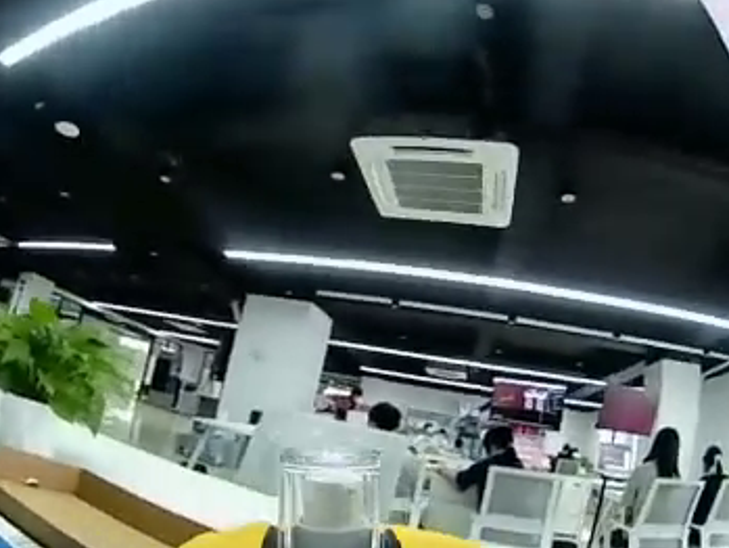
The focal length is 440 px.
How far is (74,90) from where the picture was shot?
7.876 ft

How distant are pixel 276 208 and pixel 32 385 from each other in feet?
9.79

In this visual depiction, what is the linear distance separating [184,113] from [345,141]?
1.08m

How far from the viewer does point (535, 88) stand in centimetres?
202.0

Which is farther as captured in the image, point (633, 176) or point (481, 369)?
point (481, 369)

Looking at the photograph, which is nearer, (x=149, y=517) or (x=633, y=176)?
(x=149, y=517)

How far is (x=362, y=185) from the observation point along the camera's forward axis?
306.5 centimetres

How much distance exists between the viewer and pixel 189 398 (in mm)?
4627

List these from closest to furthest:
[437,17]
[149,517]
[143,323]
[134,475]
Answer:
[149,517] < [134,475] < [437,17] < [143,323]

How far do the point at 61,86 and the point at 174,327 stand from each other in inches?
122.25

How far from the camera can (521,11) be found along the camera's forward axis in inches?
65.14

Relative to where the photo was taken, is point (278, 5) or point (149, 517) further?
point (278, 5)

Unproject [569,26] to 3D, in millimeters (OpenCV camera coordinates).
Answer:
(961, -1158, 1642)

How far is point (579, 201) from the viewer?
8.801 feet

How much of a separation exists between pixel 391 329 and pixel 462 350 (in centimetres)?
83.5

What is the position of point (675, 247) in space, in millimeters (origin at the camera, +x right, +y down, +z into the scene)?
(2392, -279, 2765)

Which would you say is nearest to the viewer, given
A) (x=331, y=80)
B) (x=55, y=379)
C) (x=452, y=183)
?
(x=55, y=379)

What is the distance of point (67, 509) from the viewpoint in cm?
33.0

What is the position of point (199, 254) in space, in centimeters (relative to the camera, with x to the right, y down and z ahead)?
(-178.9, -24.5, 458.9)

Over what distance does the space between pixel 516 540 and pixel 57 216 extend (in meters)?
5.27

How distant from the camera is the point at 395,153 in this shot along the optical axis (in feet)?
8.12

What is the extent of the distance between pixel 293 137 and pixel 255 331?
2.82 meters

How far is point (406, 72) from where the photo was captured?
2133mm
